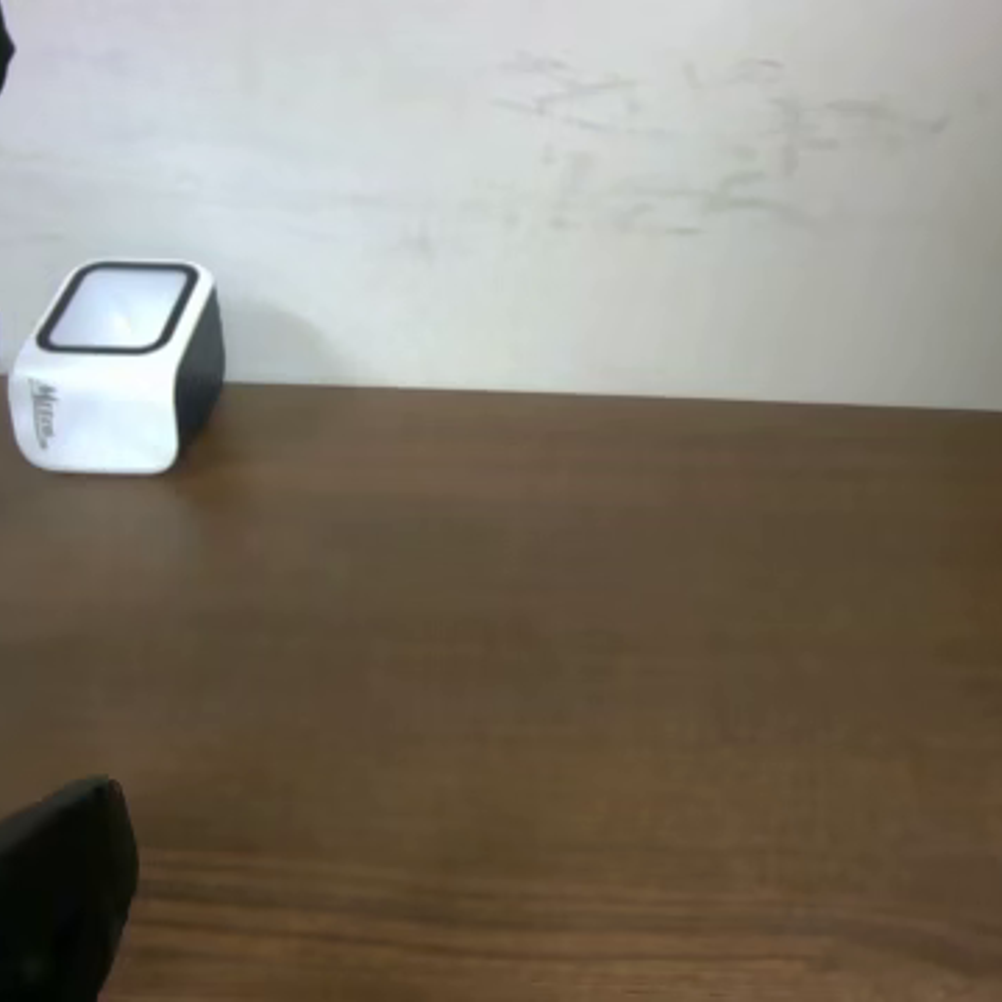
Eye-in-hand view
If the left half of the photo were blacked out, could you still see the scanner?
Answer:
no
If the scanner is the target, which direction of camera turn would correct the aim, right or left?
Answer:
left
